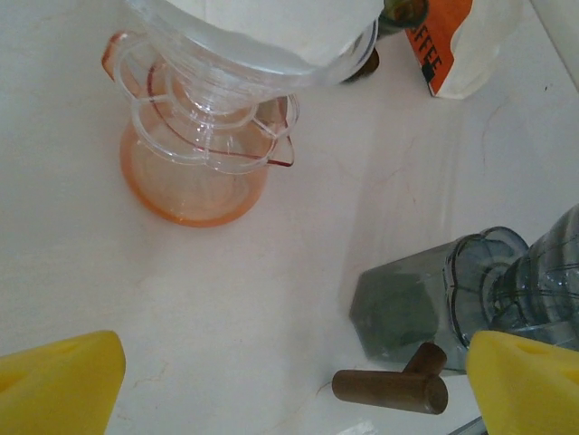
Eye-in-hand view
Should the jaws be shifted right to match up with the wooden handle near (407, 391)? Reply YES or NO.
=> YES.
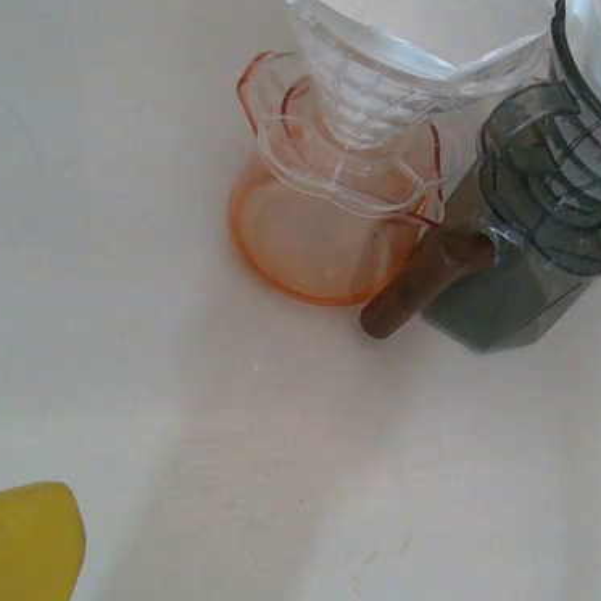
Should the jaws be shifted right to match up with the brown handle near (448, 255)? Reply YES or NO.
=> YES.
